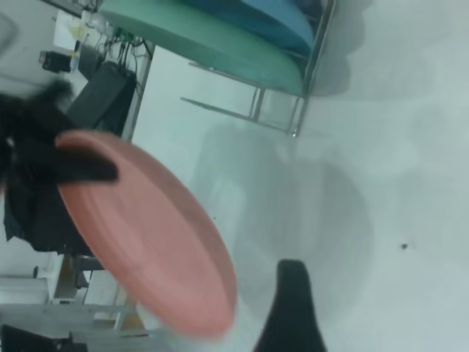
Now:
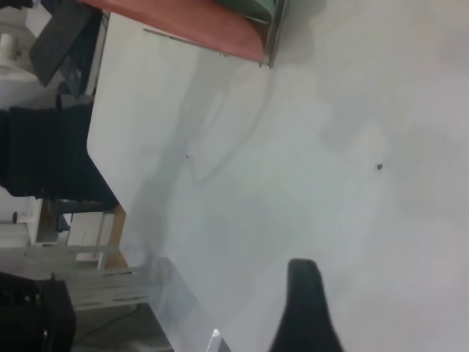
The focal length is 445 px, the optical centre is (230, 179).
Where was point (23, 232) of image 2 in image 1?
[42, 287]
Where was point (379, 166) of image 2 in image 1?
[403, 246]
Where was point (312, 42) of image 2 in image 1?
[337, 123]
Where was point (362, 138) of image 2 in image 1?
[387, 217]
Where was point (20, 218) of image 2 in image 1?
[40, 273]
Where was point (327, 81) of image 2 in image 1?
[352, 159]
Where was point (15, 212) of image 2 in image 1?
[36, 266]
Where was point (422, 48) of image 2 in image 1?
[444, 135]
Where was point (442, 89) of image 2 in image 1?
[465, 174]
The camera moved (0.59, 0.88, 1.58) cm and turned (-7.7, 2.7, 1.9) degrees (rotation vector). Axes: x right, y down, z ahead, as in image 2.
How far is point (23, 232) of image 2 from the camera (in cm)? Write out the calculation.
Same point in image 1: (42, 287)
Lens distortion: small
With the camera's turn undone = (42, 287) rotated by (7.7, -2.7, -1.9) degrees = (24, 233)
Disparity in x = 24 - 23 = 1 px, too small to triangulate
Depth by eye: about 367.5 cm
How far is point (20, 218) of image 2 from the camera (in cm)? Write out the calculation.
Same point in image 1: (40, 273)
Lens distortion: small
With the camera's turn undone = (40, 273) rotated by (7.7, -2.7, -1.9) degrees = (21, 220)
Disparity in y = 220 - 218 = 2 px, too small to triangulate
Depth by eye: about 371.1 cm
